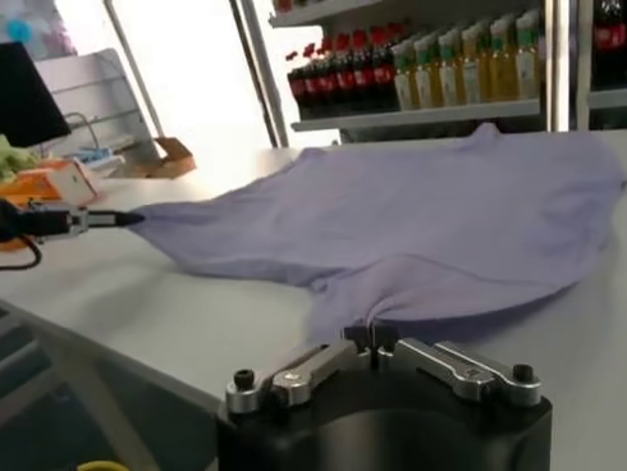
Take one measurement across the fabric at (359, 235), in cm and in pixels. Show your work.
Physical span ≈ 49.5 cm
Edges: (178, 262), (618, 199)
Span in pixels = √((618 − 178)² + (262 − 199)²) = 444 px
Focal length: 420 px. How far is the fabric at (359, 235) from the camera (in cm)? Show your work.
Depth = focal length × physical span ÷ span in pixels = 420 × 49.5 ÷ 444 = 46.8 cm
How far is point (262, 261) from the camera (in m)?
0.460
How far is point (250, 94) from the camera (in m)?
2.501
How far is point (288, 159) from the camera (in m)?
0.852
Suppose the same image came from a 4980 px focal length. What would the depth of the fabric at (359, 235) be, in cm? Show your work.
Depth = focal length × physical span ÷ span in pixels = 4980 × 49.5 ÷ 444 = 555.2 cm
